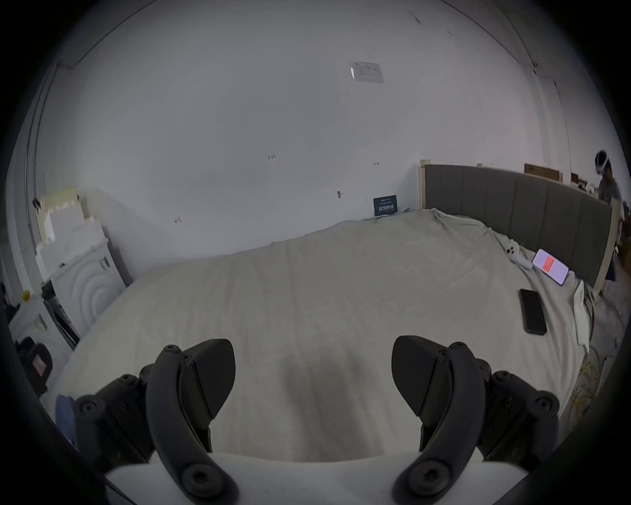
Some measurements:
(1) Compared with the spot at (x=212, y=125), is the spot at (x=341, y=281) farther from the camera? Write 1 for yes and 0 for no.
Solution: 0
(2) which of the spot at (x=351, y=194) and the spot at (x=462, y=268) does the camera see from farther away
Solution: the spot at (x=351, y=194)
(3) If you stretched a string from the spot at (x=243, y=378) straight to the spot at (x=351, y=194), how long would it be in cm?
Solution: approximately 104.2 cm
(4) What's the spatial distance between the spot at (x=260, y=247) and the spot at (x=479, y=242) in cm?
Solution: approximately 109.1 cm
